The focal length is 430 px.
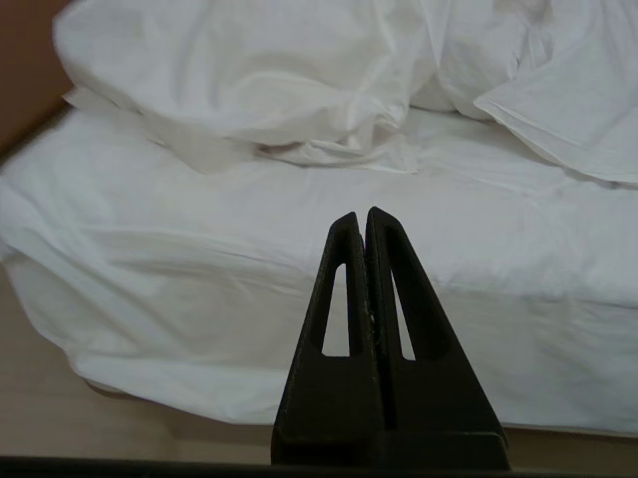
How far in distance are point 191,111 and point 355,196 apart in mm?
221

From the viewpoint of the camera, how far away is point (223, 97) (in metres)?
0.529

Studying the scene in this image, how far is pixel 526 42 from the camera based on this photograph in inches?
24.25

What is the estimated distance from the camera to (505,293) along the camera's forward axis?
48.4cm

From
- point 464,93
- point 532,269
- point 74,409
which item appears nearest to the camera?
point 532,269

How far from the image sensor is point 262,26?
0.541 meters

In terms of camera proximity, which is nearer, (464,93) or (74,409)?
(464,93)

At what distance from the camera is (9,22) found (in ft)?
4.917

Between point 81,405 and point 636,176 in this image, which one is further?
point 81,405

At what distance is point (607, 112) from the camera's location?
586mm

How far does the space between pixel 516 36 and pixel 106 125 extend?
0.591m

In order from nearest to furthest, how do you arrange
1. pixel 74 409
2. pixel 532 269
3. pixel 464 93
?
pixel 532 269
pixel 464 93
pixel 74 409

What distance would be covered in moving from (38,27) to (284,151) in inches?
64.55

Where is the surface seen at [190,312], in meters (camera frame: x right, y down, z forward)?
(-0.159, 0.091, 0.535)

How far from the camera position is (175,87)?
541 mm

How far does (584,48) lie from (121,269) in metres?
0.673

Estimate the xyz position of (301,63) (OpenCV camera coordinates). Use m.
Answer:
(-0.023, -0.221, 0.546)

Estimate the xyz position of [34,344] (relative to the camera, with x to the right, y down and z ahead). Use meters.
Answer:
(-0.643, 0.238, 0.972)

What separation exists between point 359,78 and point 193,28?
227mm

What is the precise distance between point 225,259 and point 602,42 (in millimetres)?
592

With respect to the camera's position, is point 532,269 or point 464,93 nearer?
point 532,269

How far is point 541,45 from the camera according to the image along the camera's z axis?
0.603 metres

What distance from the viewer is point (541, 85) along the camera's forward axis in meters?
0.585
